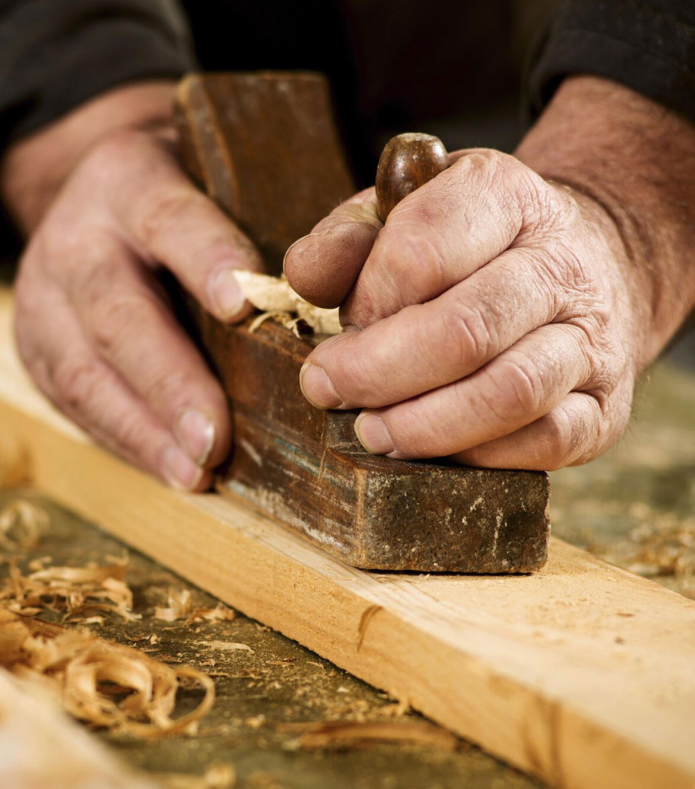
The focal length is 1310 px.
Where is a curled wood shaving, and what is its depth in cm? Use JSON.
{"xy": [368, 734], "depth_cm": 40.9}
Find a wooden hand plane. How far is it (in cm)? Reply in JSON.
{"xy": [262, 364], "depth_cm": 51.7}
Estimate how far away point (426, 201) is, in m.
0.443
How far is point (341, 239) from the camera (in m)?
0.455
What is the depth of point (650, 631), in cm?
43.1
